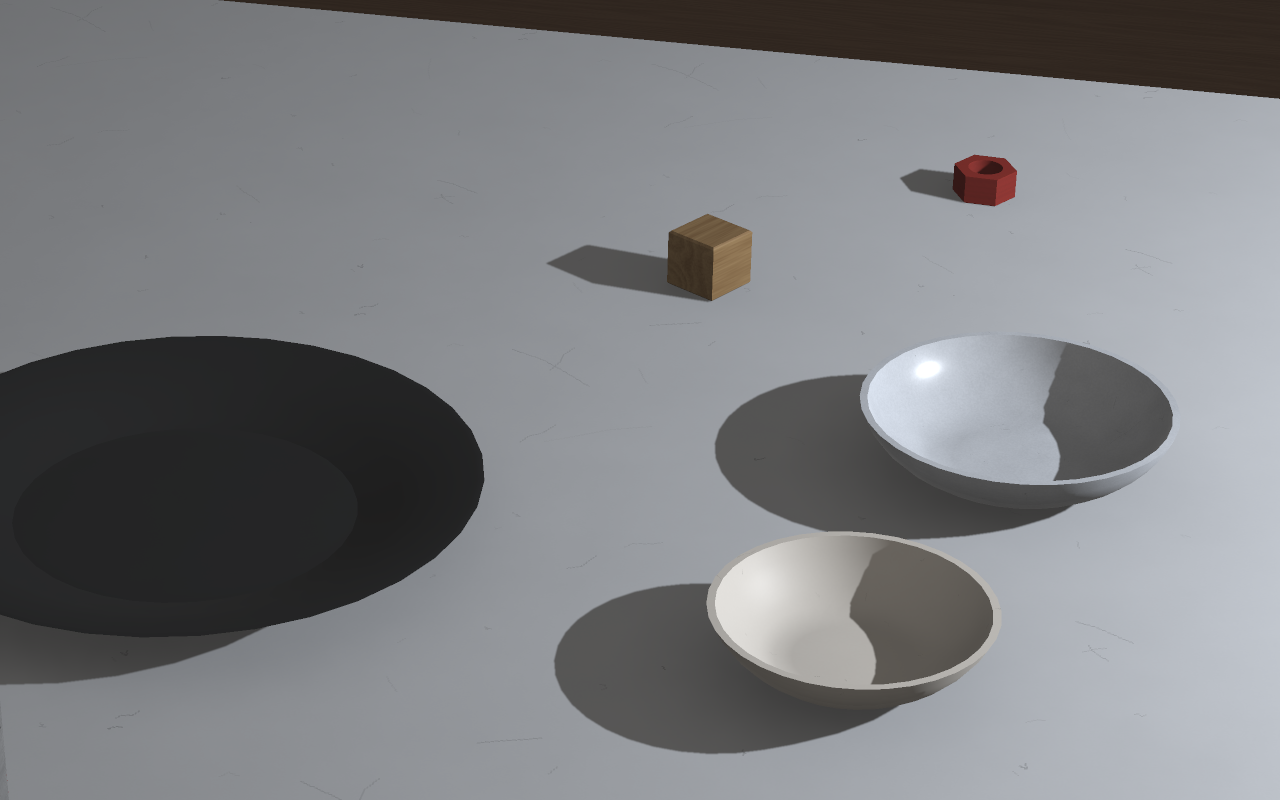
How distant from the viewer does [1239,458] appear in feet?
4.238

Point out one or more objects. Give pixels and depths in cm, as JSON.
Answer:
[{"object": "nut", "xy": [984, 180], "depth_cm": 149.2}, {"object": "cube", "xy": [709, 257], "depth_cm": 139.5}]

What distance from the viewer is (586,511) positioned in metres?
1.243

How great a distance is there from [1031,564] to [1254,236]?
0.322 m

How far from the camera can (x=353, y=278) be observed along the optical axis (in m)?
1.416

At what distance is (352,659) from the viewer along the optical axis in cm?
114.9

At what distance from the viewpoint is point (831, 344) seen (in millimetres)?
1371

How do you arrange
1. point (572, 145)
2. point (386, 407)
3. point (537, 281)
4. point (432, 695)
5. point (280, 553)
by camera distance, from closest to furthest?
1. point (432, 695)
2. point (280, 553)
3. point (386, 407)
4. point (537, 281)
5. point (572, 145)

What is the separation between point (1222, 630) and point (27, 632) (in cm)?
43.6

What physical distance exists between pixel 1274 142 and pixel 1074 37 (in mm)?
2525

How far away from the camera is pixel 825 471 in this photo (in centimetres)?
127.5

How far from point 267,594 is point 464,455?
10.9 centimetres

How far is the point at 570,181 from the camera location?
4.958 feet

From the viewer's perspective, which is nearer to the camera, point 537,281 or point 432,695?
point 432,695

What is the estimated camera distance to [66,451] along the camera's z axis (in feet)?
4.153

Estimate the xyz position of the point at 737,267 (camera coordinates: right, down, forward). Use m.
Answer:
(0.043, -0.058, 1.409)

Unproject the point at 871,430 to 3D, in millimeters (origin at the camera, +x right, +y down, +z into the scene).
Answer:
(91, 12, 1255)

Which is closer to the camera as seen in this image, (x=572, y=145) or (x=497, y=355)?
(x=497, y=355)
